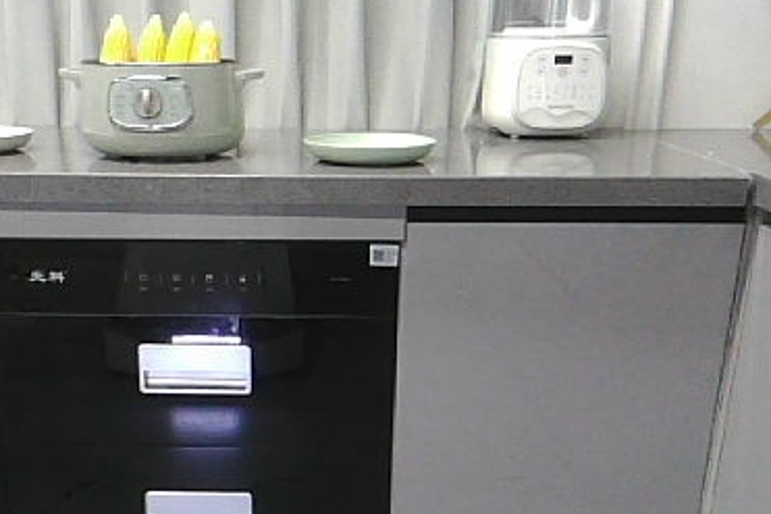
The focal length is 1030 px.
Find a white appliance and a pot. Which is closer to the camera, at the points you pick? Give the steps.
White appliance: at (547, 55), depth ~ 173.3 cm
Pot: at (140, 109), depth ~ 145.5 cm
Compare the depths: 145.5 < 173.3
Answer: pot
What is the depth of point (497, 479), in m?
1.562
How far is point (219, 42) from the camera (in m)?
1.610
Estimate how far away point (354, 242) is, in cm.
143.6
